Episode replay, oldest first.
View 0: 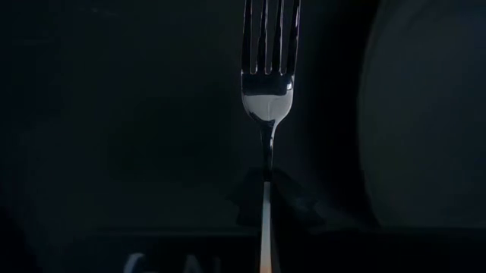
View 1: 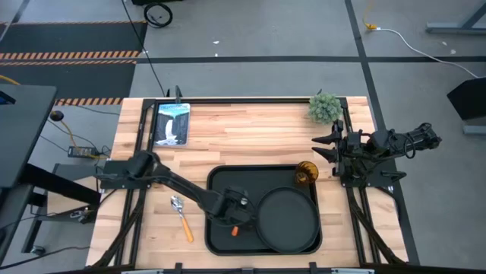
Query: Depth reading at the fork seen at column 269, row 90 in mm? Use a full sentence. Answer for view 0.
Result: Measured from the camera, the fork seen at column 269, row 90 is 104mm away.
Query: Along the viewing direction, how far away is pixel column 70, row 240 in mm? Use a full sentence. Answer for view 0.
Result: By my estimate, pixel column 70, row 240 is 130mm from the camera.
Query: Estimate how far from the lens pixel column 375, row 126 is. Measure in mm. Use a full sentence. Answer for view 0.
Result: Seen from the camera, pixel column 375, row 126 lies at a depth of 172mm.
